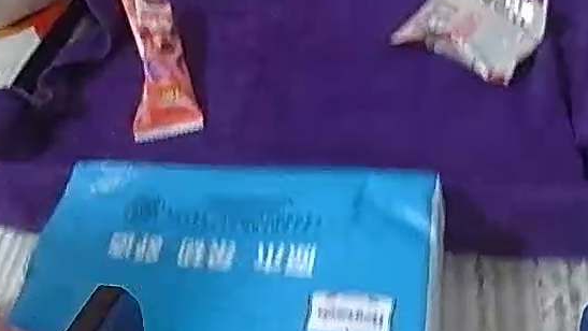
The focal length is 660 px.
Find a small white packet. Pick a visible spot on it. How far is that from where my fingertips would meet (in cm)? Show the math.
Where the fingertips would meet: pixel (368, 303), depth ≈ 12.9 cm
Small white packet: pixel (478, 25), depth ≈ 35.2 cm
Ahead = object depth - fingertip depth = 35.2 - 12.9 = 22.3 cm
Right of the fingertips ≈ 6.2 cm
Down from the fingertips ≈ -8.8 cm
Straight-line distance = √(ahead² + right² + down²) = √(22.3² + 6.2² + (-8.8)²) = 24.8 cm
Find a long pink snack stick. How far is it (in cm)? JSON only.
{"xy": [156, 57], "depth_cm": 36.0}
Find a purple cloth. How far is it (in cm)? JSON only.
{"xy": [336, 89], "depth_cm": 35.7}
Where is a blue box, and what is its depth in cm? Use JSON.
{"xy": [240, 282], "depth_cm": 21.2}
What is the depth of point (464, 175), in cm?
30.2
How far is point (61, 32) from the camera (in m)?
0.394
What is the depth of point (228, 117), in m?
0.352
